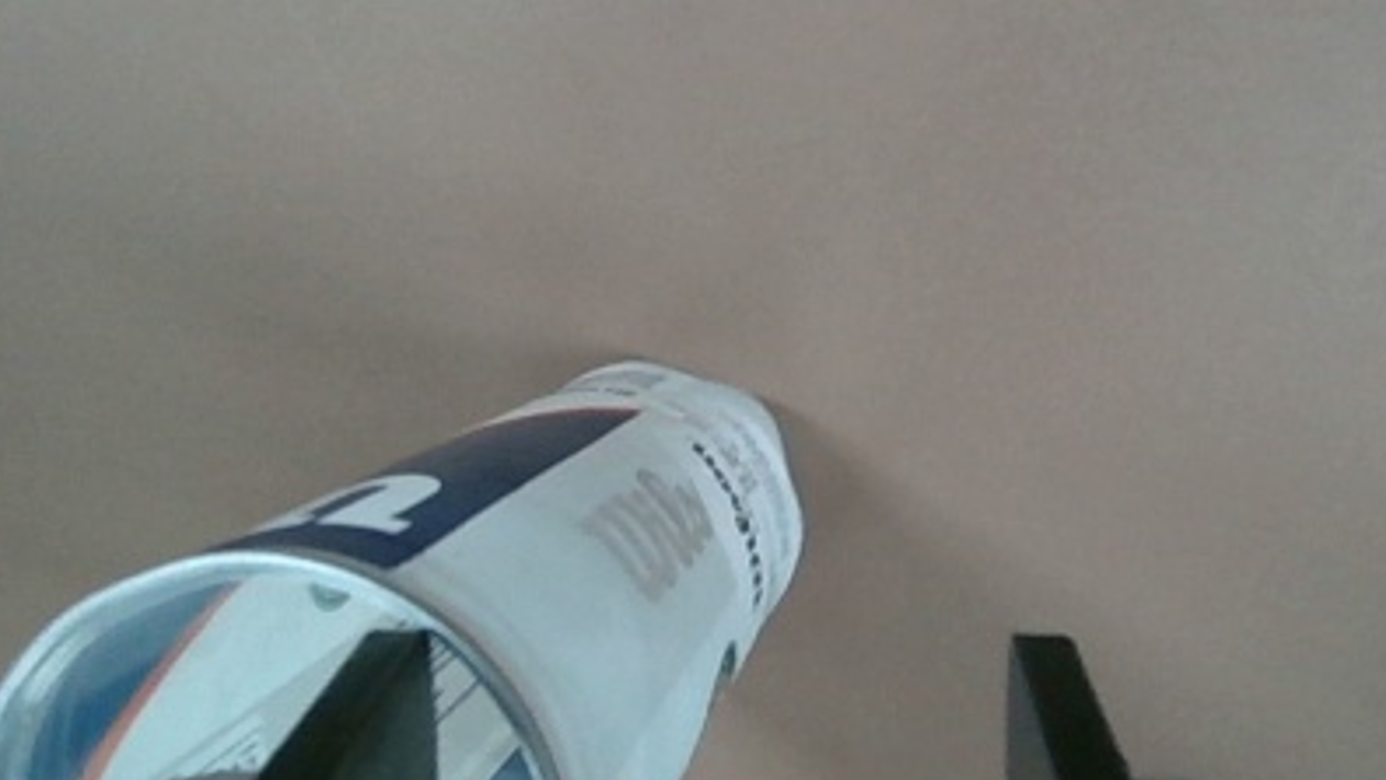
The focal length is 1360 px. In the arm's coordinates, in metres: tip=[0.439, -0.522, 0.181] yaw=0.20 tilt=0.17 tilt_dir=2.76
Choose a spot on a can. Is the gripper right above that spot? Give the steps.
Can: at (593, 554)
Going straight down, the gripper lands at: (864, 472)
Gap right in the picture ≈ -0.026 m
Gap up in the picture ≈ 0.014 m (measured in the arm's xy plane; from this camera angle, the point appears below the landing spot)
Picture right, in the arm's axes = (cos(yaw), sin(yaw)) = (cos(0.20), sin(0.20)) = (0.980, 0.199)
Picture up, in the arm's axes = (-sin(yaw), cos(yaw)) = (-0.199, 0.980)
Move = gap right × picture right + gap up × picture up = -0.026 × (0.980, 0.199) + 0.014 × (-0.199, 0.980) = (-0.028, 0.009) m
Target = tip + move = (0.439, -0.522) + (-0.028, 0.009) = (0.411, -0.513) m
Distance to move = √((-0.028)² + 0.009²) = 0.029 m
Lined up (within 0.02 m)? 0.029 ≥ 0.02, so no
